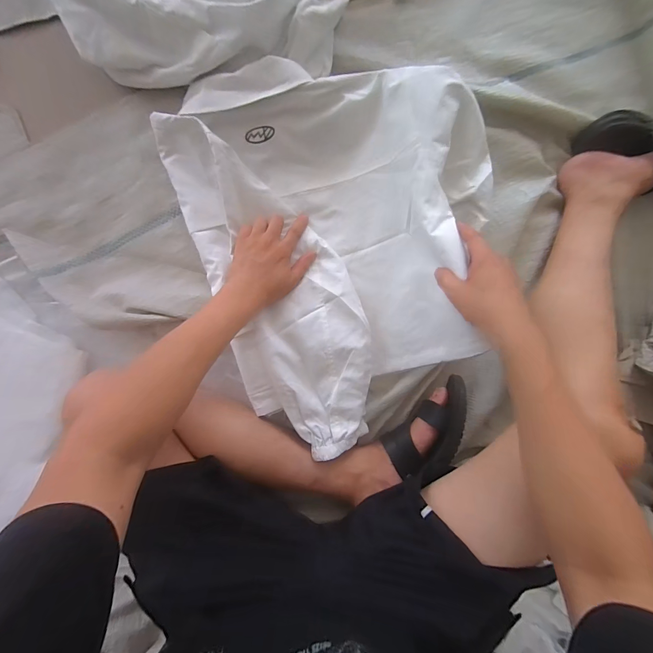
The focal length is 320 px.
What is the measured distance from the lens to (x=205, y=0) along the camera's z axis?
0.435m

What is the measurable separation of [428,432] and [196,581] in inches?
15.45

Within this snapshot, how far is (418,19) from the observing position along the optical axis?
565 millimetres

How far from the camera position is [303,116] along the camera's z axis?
0.515 m

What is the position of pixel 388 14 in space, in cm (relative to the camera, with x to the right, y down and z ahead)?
(10.8, -54.8, 55.9)

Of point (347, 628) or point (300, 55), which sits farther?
point (300, 55)

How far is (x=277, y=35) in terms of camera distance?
46.6cm

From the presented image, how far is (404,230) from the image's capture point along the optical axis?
53.1 cm

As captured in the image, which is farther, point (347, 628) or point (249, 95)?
point (249, 95)

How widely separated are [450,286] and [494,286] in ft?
0.172

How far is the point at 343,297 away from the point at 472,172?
293 mm

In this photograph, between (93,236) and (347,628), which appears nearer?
(347,628)

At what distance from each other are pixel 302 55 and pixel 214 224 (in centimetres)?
29.8

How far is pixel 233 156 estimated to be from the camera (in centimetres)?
49.7

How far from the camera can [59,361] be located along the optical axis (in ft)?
1.633

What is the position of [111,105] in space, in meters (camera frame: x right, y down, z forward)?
(-0.347, -0.356, 0.514)

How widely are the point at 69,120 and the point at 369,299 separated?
1.876 feet

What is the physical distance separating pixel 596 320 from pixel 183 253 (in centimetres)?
64.5

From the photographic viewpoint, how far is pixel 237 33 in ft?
1.465

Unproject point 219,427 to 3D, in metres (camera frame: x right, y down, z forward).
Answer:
(-0.161, 0.153, 0.480)

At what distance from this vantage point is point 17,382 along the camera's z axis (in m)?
0.496
